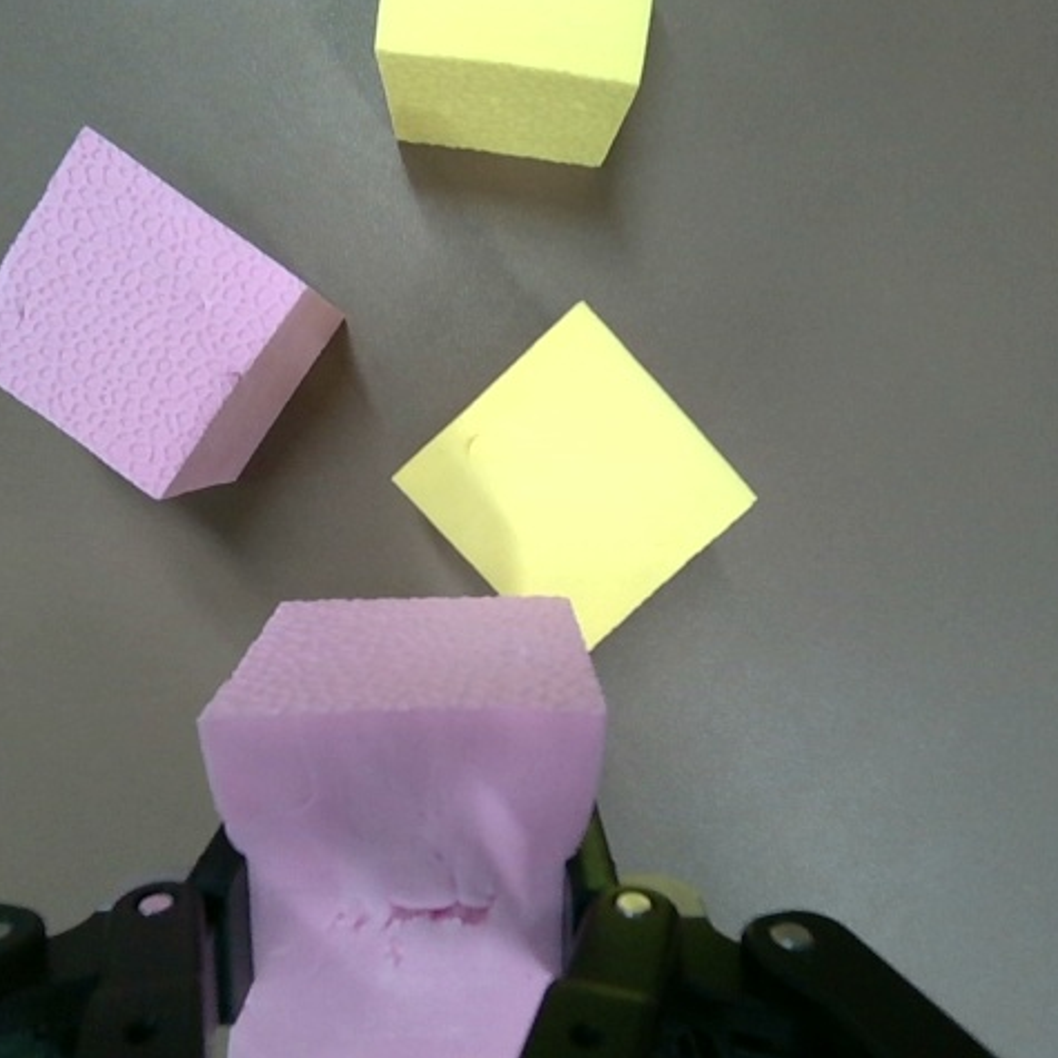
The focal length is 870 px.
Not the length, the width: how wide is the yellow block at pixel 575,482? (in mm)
It measures about 59 millimeters.
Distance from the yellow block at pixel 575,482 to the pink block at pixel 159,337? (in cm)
Around 10.0 centimeters, point to point.
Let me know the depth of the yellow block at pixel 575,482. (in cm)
It's about 20.0 centimeters away.
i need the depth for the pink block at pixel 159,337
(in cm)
Somewhere near 19.5 centimeters.
